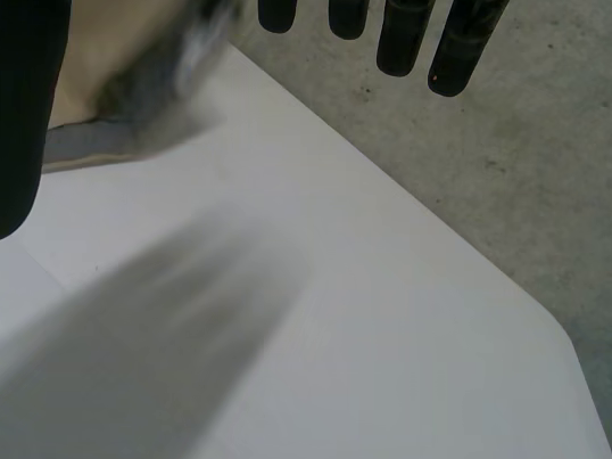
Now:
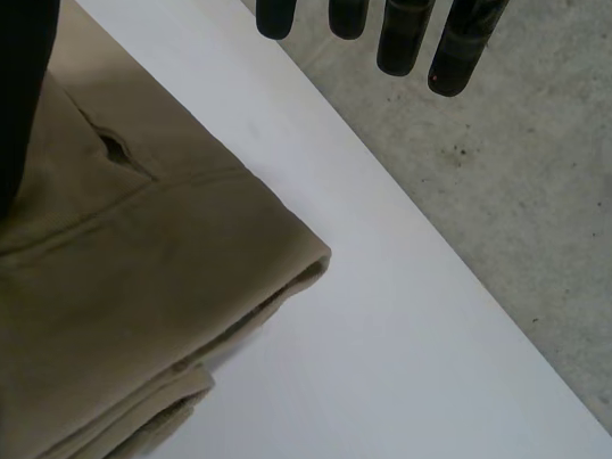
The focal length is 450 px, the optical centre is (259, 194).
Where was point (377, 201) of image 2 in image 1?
[309, 138]
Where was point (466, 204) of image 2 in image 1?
[377, 128]
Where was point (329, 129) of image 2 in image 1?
[266, 92]
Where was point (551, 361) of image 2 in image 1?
[452, 226]
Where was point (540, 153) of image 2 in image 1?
[419, 81]
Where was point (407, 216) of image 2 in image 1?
[335, 145]
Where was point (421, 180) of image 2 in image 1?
[342, 117]
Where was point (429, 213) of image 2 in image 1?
[352, 140]
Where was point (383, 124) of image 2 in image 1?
[307, 80]
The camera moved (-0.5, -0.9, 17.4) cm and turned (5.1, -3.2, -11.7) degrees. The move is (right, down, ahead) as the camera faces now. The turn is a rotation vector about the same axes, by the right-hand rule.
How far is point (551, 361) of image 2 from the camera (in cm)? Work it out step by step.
In image 1: (452, 226)
Lens distortion: small
With the camera's turn undone = (452, 226) rotated by (-5.1, 3.2, 11.7) degrees = (470, 311)
Shift in x = 470 - 551 = -81 px
Pixels from centre = 470 - 259 = 211 px
Depth = (focal length · move right - pixels from centre · move ahead) / shift = (450 · (-0.5) - 211 · 17.4) / (-81) = (-225 - 3671.4) / (-81) = -3896.4 / (-81) = 48.1 cm
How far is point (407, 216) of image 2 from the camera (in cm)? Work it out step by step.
In image 1: (335, 145)
Lens distortion: small
With the camera's turn undone = (335, 145) rotated by (-5.1, 3.2, 11.7) degrees = (365, 204)
Shift in x = 365 - 407 = -42 px
Pixels from centre = 365 - 259 = 106 px
Depth = (focal length · move right - pixels from centre · move ahead) / shift = (450 · (-0.5) - 106 · 17.4) / (-42) = (-225 - 1844.4) / (-42) = -2069.4 / (-42) = 49.3 cm
